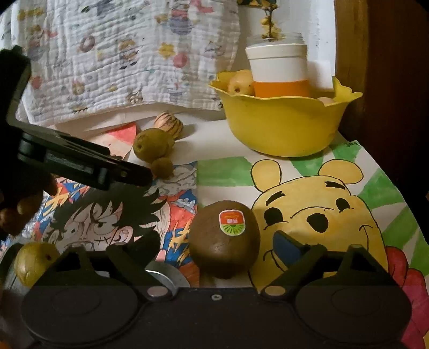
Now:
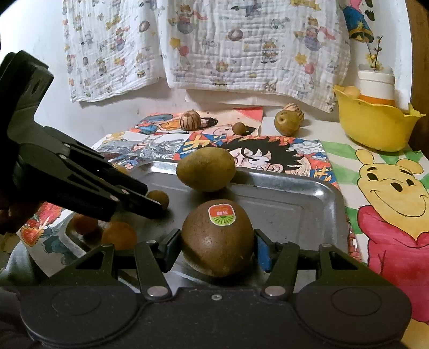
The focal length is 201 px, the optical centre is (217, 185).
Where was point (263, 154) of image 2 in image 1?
[113, 211]
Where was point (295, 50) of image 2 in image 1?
[158, 40]
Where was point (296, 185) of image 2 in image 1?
hidden
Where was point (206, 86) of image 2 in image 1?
[66, 117]
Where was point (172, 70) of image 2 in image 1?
[29, 110]
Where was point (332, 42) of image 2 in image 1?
[210, 17]
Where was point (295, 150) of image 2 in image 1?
[157, 191]
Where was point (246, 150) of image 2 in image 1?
[96, 208]
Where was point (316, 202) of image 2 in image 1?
hidden
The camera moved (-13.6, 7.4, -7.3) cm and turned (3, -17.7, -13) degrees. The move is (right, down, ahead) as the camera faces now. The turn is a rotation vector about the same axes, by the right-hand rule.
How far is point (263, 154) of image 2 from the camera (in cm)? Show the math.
In image 1: (113, 211)
Lens distortion: too large to triangulate
Depth by eye ≈ 32.2 cm
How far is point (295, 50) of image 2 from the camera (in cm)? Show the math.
In image 1: (158, 40)
Lens distortion: too large to triangulate
Depth by eye ≈ 35.5 cm
